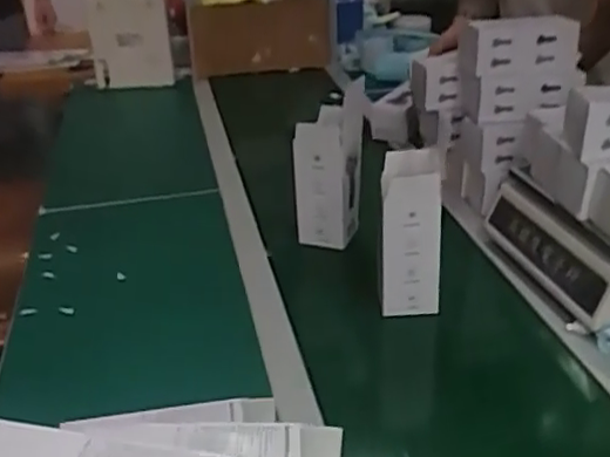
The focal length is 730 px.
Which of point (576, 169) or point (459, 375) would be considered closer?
point (576, 169)

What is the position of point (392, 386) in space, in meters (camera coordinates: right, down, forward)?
(0.129, 0.233, 1.082)

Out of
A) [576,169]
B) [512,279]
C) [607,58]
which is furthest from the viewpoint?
[607,58]

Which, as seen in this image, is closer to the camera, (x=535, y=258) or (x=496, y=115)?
(x=535, y=258)

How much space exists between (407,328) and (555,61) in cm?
49.4

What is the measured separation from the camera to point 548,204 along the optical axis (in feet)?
3.23

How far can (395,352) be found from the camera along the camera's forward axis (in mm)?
1085

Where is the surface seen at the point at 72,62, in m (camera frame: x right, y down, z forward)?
(-0.575, -0.411, 1.837)

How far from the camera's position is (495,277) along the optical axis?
1.07 m

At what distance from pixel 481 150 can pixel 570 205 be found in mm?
292

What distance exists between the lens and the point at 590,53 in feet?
4.83

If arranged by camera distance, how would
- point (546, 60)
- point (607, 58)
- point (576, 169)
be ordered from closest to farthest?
point (576, 169) < point (546, 60) < point (607, 58)

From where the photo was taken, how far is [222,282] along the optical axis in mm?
1043

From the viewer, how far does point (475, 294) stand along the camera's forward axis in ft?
3.60

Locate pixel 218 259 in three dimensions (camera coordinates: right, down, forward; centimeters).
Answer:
(-12.1, 4.4, 104.2)

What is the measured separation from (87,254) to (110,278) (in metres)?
0.07

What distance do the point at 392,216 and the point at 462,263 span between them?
264mm

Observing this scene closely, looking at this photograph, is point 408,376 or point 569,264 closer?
point 569,264

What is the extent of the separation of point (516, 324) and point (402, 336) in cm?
16.4

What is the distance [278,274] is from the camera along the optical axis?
3.834ft

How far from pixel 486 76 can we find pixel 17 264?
1.31 metres

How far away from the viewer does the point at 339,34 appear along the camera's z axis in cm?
218.5

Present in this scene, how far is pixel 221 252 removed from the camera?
3.425 feet
